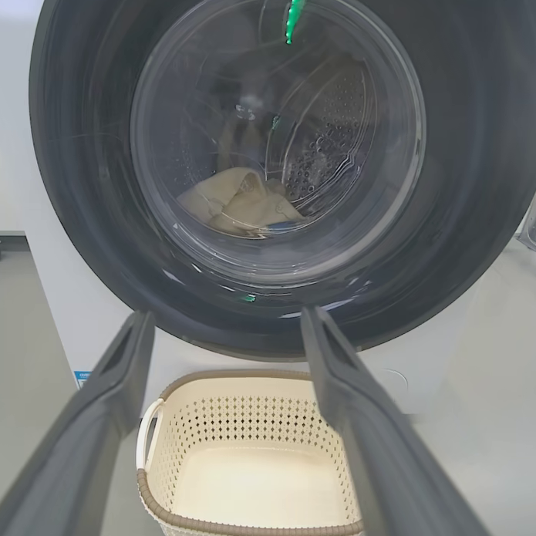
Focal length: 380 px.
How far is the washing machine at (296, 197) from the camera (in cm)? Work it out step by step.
Real span ≈ 55.7 cm
Opposite edges: (16, 197), (531, 197)
Span in pixels = 531 - 16 = 515 px
Distance from the camera = focal length · real span / span in pixels = 380 · 55.7 / 515 = 41.1 cm
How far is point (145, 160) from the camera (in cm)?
45.5
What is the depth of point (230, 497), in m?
0.542
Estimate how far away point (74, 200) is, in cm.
44.0
